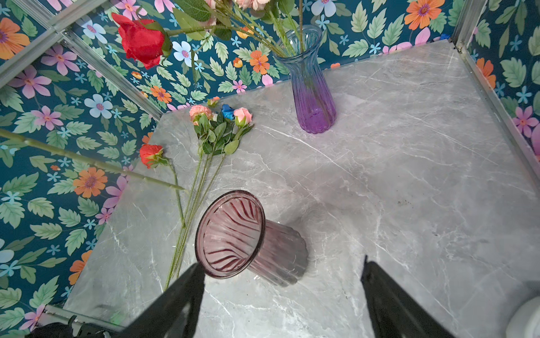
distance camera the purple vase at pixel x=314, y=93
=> 0.43 m
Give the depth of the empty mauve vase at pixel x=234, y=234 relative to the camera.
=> 0.27 m
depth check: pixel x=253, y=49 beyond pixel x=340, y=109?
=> Yes
